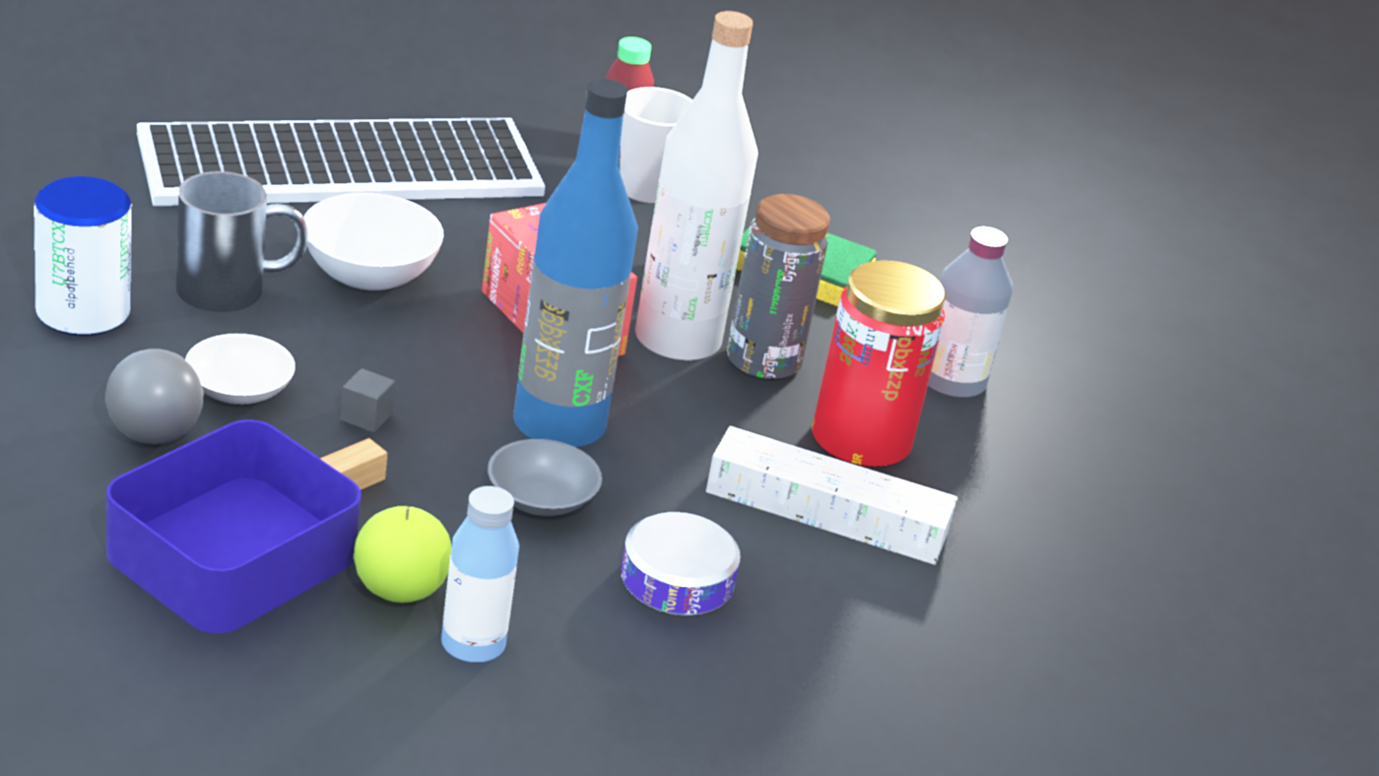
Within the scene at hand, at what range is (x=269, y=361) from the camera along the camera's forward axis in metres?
1.825

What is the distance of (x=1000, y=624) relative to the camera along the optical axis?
5.590 feet

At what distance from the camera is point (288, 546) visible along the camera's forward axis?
5.168 feet

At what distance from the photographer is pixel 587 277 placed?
1717 mm

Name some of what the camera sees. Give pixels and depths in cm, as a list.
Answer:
- ball [154, 396]: 168.5 cm
- bowl [241, 367]: 182.3 cm

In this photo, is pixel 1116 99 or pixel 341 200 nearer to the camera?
pixel 341 200

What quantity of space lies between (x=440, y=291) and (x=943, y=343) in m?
0.435

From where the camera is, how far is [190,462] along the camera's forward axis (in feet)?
5.433

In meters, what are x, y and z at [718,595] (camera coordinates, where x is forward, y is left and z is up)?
(1.655, -0.021, -0.151)

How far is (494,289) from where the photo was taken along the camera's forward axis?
1.956 metres

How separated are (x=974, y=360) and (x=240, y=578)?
0.687m

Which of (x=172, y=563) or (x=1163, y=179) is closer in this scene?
(x=172, y=563)

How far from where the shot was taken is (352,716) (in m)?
1.520

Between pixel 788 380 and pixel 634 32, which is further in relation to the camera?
pixel 634 32

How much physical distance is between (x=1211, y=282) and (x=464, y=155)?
2.379ft

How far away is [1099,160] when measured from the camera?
2.363 metres

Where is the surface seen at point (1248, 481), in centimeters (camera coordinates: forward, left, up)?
(191.3, -47.1, -7.8)

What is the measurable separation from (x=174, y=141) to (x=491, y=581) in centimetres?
72.5
